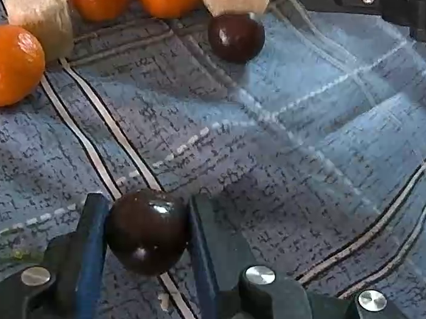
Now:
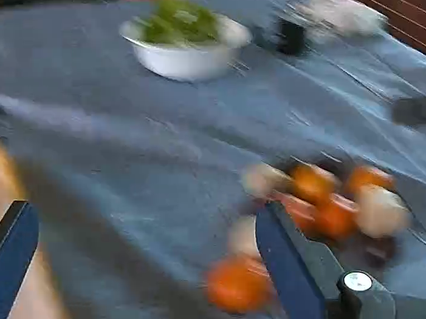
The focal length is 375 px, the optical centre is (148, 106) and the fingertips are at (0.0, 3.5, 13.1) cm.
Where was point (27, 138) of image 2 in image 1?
out of view
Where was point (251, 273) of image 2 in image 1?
[20, 48]
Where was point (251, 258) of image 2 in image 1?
[25, 28]
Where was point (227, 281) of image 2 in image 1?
out of view
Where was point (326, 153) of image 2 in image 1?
out of view
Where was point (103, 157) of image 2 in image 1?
out of view
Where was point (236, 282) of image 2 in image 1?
out of view
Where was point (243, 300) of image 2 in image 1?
[1, 83]
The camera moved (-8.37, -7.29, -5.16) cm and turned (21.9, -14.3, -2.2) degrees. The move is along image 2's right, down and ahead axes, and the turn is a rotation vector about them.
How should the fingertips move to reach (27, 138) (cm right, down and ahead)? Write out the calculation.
In image 1: out of view, so can't triangulate
Depth ≈ 36.2 cm
Right of the camera ≈ -12.1 cm
Down from the camera ≈ 3.2 cm
Offset = (right, down, depth) - fingertips = (-12.1, 3.2, 36.2) - (0.0, 3.5, 13.1) = (-12.1, -0.3, 23.1) cm
Between the fingers? no
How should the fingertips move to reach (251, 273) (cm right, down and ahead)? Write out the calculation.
In image 1: (20, 48)
Lens distortion: too large to triangulate
Depth ≈ 20.5 cm
Right of the camera ≈ 6.3 cm
Down from the camera ≈ 10.2 cm
Offset = (right, down, depth) - fingertips = (6.3, 10.2, 20.5) - (0.0, 3.5, 13.1) = (6.3, 6.7, 7.4) cm
Between the fingers? no
